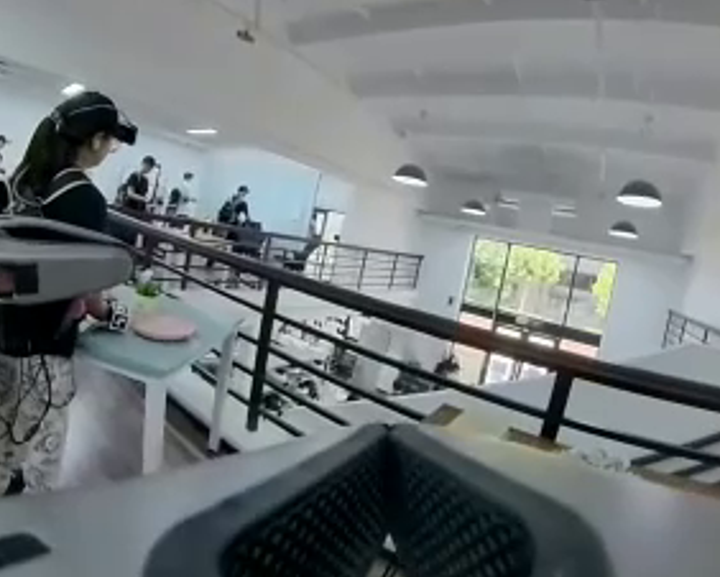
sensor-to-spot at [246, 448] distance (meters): 1.97
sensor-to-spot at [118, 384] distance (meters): 2.42
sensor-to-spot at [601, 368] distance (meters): 1.12
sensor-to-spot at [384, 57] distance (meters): 4.78
